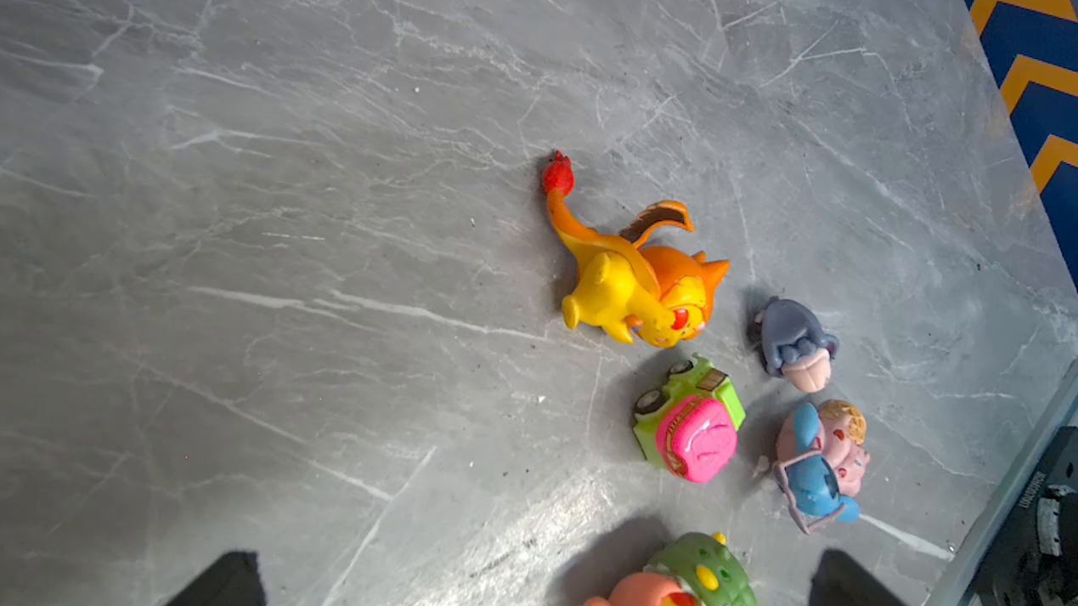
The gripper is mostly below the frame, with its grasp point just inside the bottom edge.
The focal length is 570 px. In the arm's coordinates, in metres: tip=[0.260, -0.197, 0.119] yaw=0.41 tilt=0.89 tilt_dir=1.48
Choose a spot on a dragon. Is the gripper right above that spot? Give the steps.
Dragon: pixel (633, 288)
Where the gripper would land: (371, 511)
Gap right in the image: about 0.082 m
Gap up in the image: about 0.071 m
Image right, in the arm's axes = (cos(yaw), sin(yaw)) = (cos(0.41), sin(0.41)) = (0.917, 0.399)
Image up, in the arm's axes = (-sin(yaw), cos(yaw)) = (-0.399, 0.917)
Move = gap right * image right + gap up * image up = 0.082 * (0.917, 0.399) + 0.071 * (-0.399, 0.917) = (0.047, 0.098) m
Goal = tip + move = (0.260, -0.197) + (0.047, 0.098) = (0.307, -0.099) m
Length of the move = sqrt(0.047^2 + 0.098^2) = 0.109 m
Lined up (within 0.02 m)? 0.109 >= 0.02, so no
